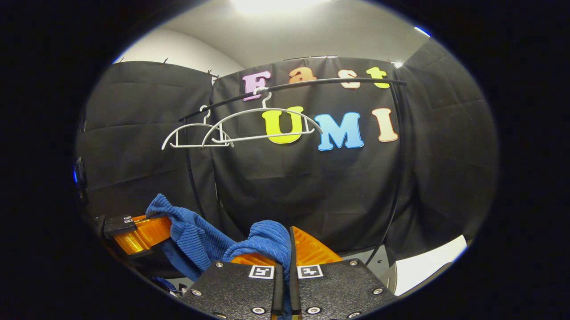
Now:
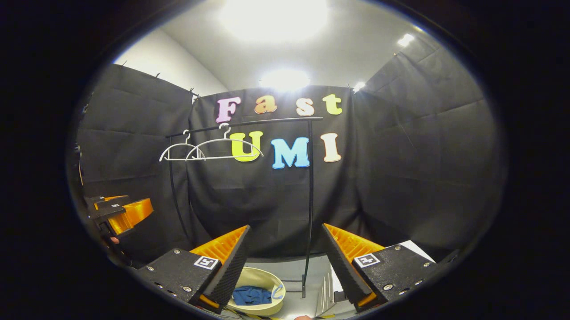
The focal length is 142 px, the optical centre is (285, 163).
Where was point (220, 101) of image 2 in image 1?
[245, 78]
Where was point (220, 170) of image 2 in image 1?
[253, 156]
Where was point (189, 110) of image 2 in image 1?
[210, 92]
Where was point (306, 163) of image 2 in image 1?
[359, 143]
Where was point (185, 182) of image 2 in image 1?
[211, 175]
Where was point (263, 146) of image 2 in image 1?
[305, 124]
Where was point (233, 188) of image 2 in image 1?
[270, 177]
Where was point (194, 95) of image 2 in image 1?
[213, 76]
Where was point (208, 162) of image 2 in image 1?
[238, 147]
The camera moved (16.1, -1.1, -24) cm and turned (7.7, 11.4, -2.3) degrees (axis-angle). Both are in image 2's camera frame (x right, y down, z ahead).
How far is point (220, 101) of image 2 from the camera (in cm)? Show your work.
In image 1: (245, 78)
Lens distortion: too large to triangulate
Depth ≈ 137.3 cm
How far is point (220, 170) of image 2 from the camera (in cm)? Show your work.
In image 1: (253, 156)
Lens distortion: small
Corrected for the turn = (253, 156) rotated by (-7.7, -11.4, 2.3) degrees = (221, 173)
Parallax in y = 173 - 170 = 3 px, too small to triangulate
Depth ≈ 125.5 cm
